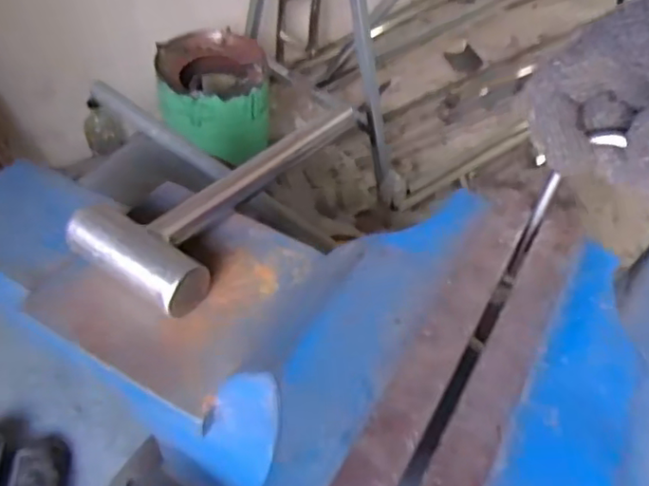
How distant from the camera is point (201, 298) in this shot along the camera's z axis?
1.291ft

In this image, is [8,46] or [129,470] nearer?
[129,470]

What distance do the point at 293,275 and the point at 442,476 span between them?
0.194m

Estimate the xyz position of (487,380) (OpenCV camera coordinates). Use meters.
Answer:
(0.077, 0.065, 0.287)

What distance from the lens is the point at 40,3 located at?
1.278 metres

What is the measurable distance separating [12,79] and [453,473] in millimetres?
1377

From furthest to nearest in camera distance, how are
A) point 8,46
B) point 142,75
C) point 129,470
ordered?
point 142,75, point 8,46, point 129,470

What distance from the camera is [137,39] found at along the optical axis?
1488mm

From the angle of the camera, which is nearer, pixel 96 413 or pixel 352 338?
pixel 352 338

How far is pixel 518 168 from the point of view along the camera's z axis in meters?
1.624

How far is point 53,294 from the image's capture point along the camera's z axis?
0.399 meters

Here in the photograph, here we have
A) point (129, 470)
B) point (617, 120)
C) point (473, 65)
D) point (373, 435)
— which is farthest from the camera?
point (473, 65)

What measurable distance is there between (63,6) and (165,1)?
250mm

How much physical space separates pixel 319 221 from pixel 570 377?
43.9 centimetres

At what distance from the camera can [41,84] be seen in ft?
4.542

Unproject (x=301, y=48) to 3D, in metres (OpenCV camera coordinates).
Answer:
(-0.070, -0.581, 1.827)

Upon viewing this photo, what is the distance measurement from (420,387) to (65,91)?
1388 millimetres

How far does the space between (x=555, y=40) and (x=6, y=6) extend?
1763 mm

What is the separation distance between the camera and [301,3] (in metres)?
1.658

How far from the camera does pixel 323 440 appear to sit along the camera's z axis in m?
0.275

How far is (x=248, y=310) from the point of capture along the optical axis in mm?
400

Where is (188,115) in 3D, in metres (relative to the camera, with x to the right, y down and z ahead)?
(-0.273, -0.256, 1.224)

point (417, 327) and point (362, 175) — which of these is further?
point (362, 175)
